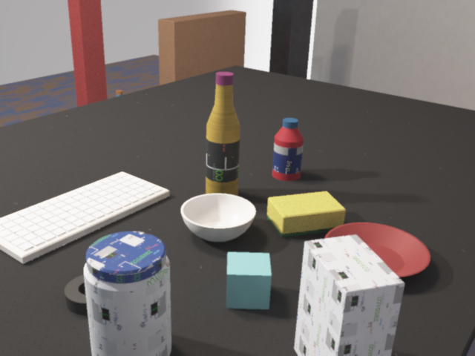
Where along the depth axis is the jar at (128, 295), counting from the camera, in cm? Use a full sentence.

Relative to the camera, the jar at (128, 295) sits at a depth of 53.3 cm.

how far away is the bottle at (288, 151) from the box at (346, 300)
(in cm) Use a full sentence.

The box at (346, 300) and the bottle at (288, 151) sit about 58.2 cm from each other.

distance from camera to the bottle at (288, 151), in cm? Use a full sentence.

The distance between the lens and the bottle at (288, 151) is 105.3 cm.

Work out how far the box at (346, 300) is from the camera's viewpoint. (in cm) Use a full sentence.

From the viewpoint of this photo, the box at (346, 300) is 49.5 cm away.

